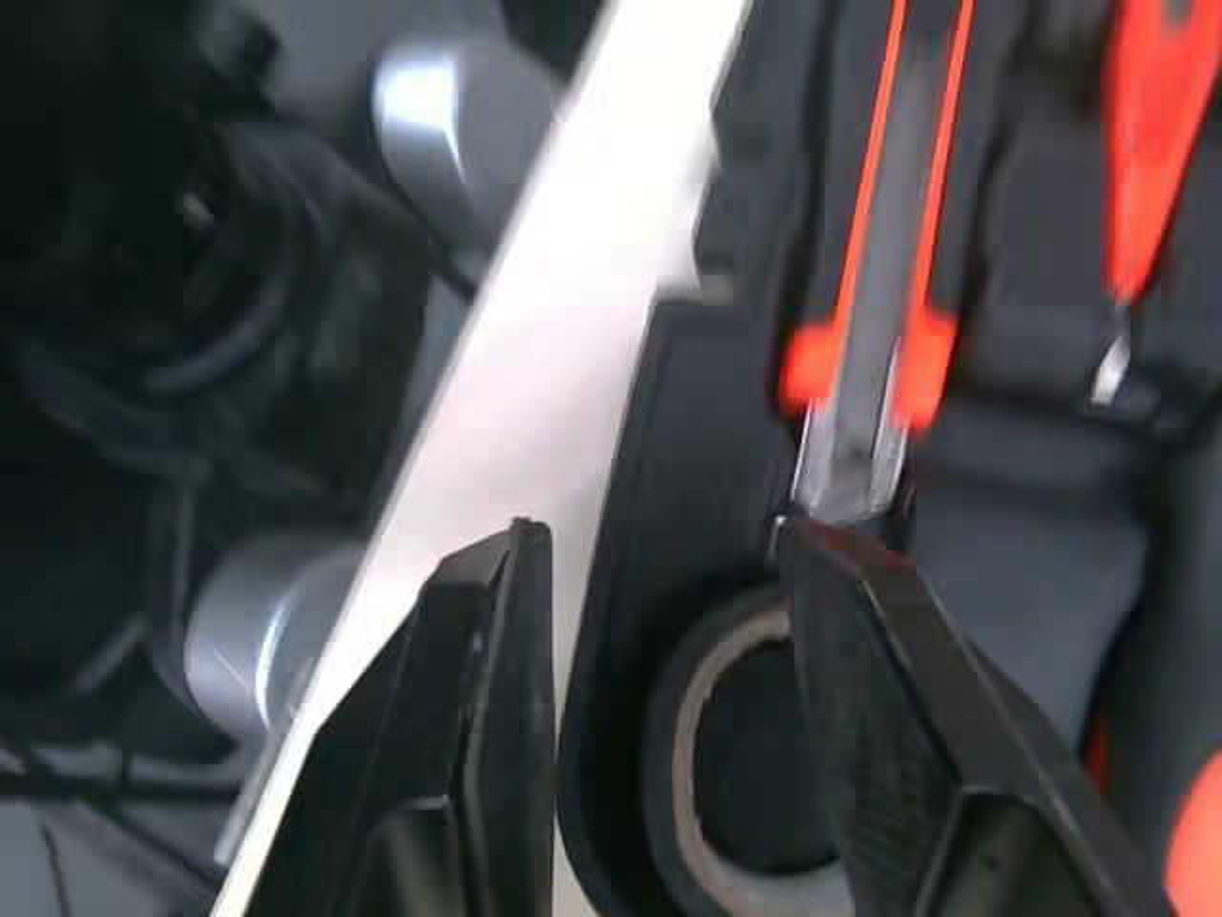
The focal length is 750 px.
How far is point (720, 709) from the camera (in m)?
0.112
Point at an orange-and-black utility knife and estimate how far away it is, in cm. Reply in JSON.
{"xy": [919, 65], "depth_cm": 13.4}
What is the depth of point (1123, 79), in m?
0.127
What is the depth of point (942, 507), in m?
0.119
